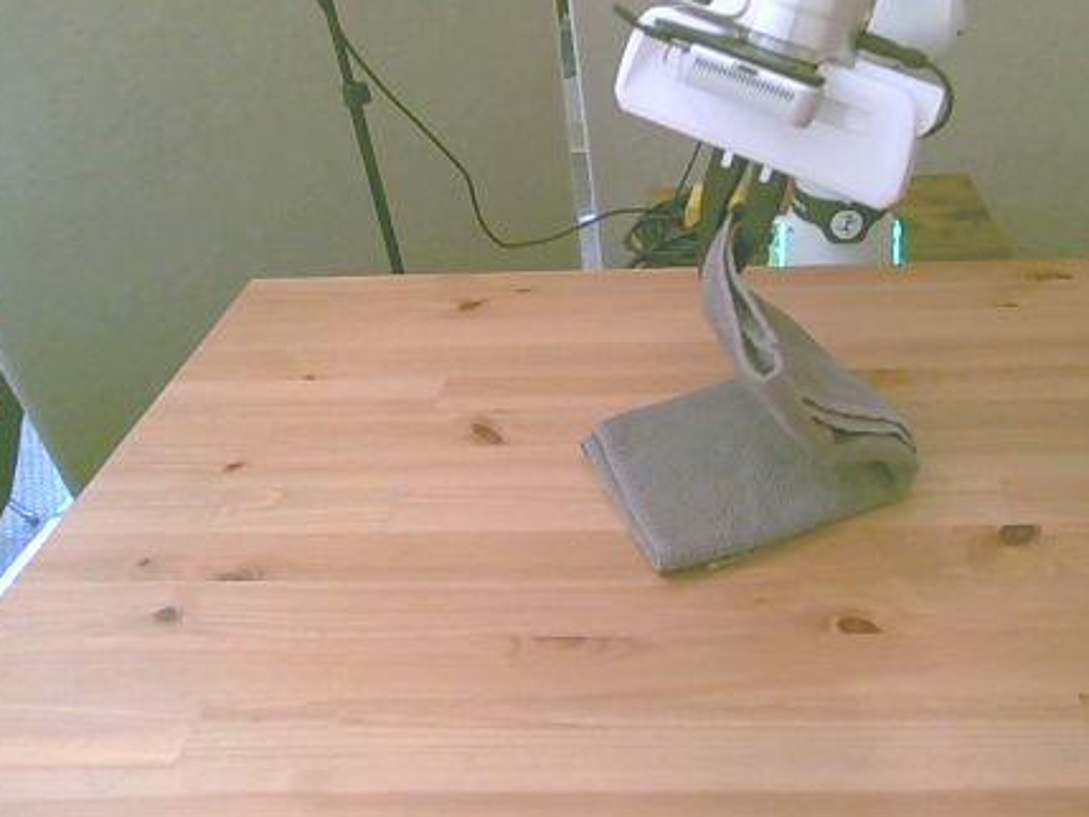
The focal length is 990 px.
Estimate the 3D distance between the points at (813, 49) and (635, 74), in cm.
12.5
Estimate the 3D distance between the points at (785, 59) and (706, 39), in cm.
5.6
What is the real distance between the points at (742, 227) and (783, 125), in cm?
7.4
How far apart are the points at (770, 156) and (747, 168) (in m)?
0.021
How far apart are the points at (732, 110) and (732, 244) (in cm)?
9.0
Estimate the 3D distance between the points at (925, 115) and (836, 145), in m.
0.056
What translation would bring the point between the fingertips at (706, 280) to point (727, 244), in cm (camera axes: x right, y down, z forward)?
1.3, -2.2, -2.6
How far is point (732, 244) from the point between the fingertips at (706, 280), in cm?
3.9
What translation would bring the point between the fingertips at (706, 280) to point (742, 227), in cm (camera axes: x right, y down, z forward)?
2.3, -3.3, -3.4
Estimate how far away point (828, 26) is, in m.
0.580
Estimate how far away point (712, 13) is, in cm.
61.2
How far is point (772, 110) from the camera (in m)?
0.621
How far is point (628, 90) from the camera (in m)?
0.652
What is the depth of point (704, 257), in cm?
67.7
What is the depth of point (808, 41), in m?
0.582
